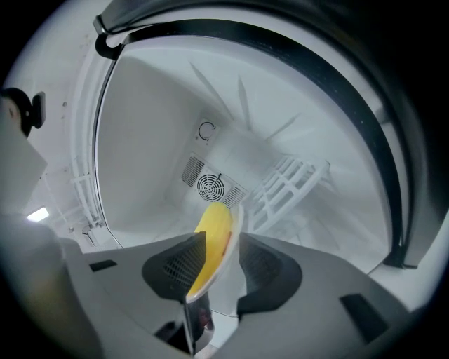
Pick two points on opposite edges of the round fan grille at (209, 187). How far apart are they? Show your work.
Physical size ≈ 8.0 cm
Edge pixels: (197, 187), (224, 187)
Size in pixels = 224 − 197 = 27 px
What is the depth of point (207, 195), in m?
0.306
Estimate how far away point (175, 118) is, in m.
0.194
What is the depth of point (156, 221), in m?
0.296
